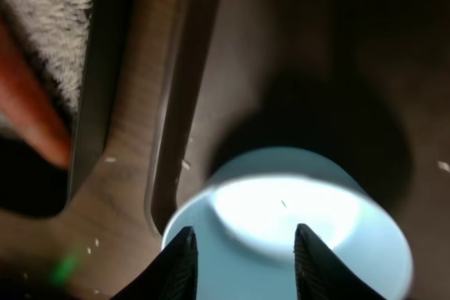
Q: Should a person facing the camera turn left to look at the carrot located at [12, 87]?
A: no
Q: Drawing a vertical line through the light blue cup located at [226, 242], how many of the carrot located at [12, 87] and the light blue cup located at [226, 242] lie strictly to its right in the picture: one or none?
A: none
